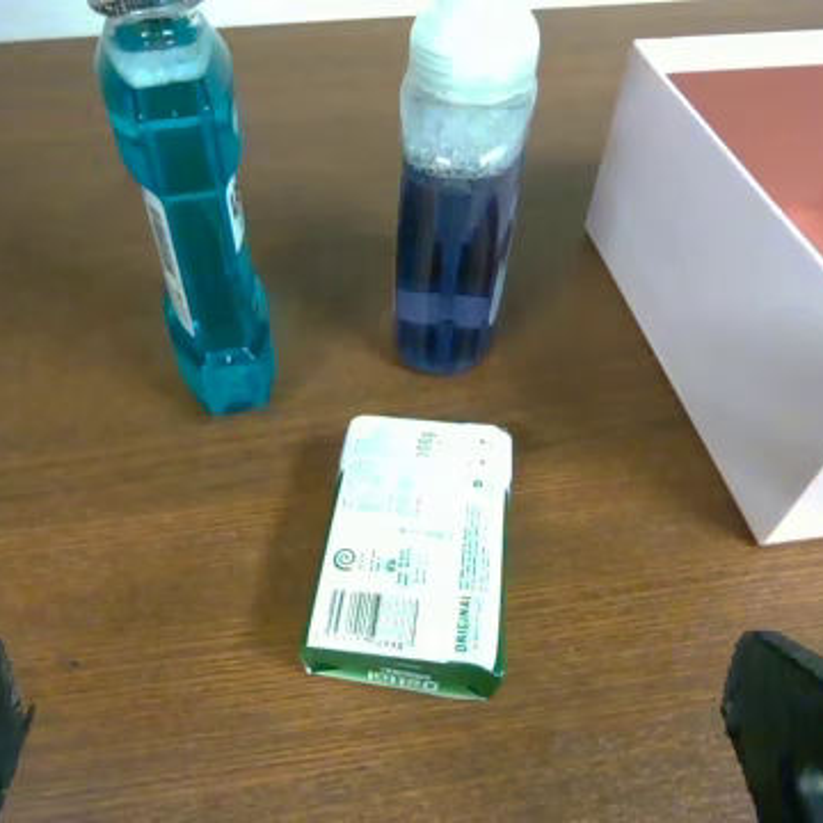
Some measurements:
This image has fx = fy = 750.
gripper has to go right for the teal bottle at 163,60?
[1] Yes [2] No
2
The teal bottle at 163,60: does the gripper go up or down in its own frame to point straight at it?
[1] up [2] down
1
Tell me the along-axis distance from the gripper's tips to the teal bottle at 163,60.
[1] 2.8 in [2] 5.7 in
2
